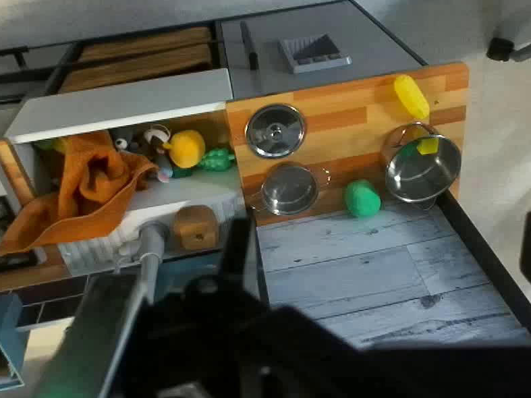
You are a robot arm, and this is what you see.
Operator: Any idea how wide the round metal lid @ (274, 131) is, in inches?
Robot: Around 3.7 inches.
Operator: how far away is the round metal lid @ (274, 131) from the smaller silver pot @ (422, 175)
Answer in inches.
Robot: Around 10.0 inches.
